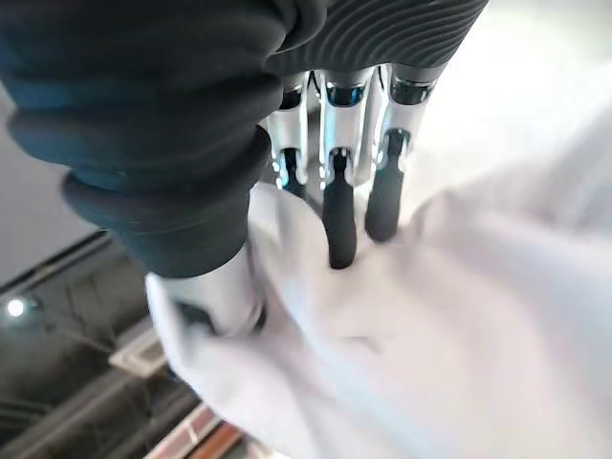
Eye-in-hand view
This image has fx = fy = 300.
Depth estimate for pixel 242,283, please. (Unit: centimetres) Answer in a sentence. The camera sees pixel 242,283 at a depth of 9.2cm.
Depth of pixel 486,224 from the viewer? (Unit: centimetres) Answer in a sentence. Looking through the camera, pixel 486,224 is about 12.1cm away.
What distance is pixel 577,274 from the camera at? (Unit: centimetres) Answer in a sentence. The distance from the camera to pixel 577,274 comes out to 10.6cm.
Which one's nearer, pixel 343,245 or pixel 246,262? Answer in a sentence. Looking at pixel 343,245 and pixel 246,262, the camera sits closer to pixel 246,262.
